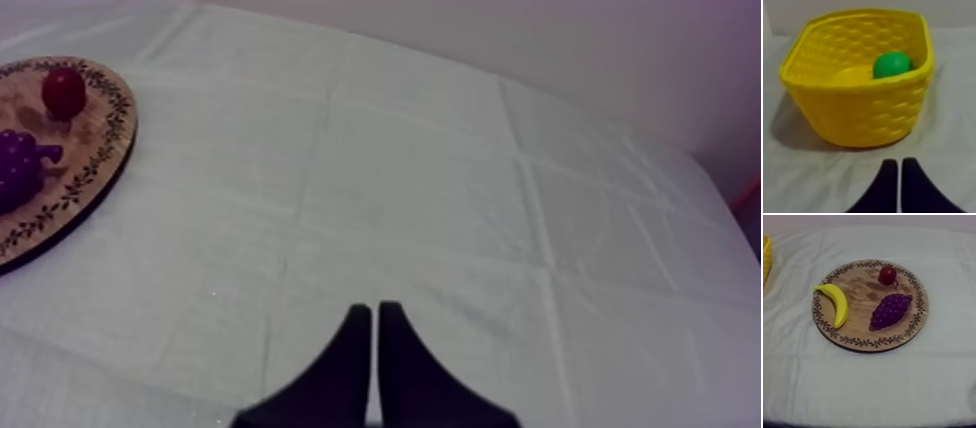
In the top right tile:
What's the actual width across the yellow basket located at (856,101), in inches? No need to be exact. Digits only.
7
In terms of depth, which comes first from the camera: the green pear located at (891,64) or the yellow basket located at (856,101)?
yellow basket
